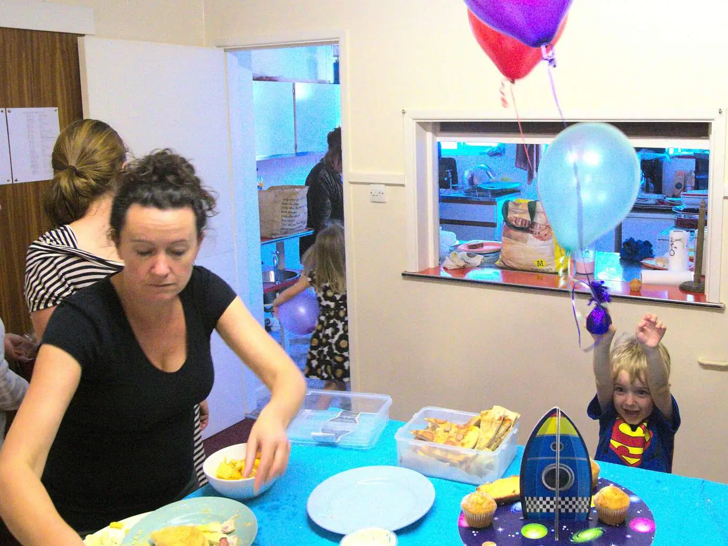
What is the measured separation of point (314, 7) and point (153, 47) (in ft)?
2.51

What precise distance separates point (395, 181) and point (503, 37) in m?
1.37

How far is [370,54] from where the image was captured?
3.52m

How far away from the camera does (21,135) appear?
10.5ft

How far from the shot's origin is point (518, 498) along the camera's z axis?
1663 millimetres

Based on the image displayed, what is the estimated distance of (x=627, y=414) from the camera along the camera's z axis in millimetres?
2219

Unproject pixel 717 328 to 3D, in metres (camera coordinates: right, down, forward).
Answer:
(1.35, 0.21, 2.89)

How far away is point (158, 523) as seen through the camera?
1609 millimetres

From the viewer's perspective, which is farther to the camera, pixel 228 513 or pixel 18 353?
pixel 18 353

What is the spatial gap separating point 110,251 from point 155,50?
181 cm

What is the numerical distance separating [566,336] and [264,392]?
1992 mm

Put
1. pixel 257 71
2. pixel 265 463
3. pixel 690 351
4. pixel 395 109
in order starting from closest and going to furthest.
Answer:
pixel 265 463 < pixel 690 351 < pixel 395 109 < pixel 257 71

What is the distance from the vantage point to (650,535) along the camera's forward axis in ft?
4.99

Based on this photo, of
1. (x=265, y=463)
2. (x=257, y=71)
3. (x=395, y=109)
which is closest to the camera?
(x=265, y=463)

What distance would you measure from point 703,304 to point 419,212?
1.29 meters

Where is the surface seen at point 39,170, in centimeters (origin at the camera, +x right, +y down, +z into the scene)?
(-137, -43, 329)

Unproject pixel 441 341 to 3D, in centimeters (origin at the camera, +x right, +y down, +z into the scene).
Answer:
(36, 32, 356)

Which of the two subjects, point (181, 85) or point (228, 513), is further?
point (181, 85)

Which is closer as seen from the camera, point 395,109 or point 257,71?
point 395,109

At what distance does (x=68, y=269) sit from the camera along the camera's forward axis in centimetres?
194

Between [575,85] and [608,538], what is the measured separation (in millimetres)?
2026

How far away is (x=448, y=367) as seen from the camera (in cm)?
356

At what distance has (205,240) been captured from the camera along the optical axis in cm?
364
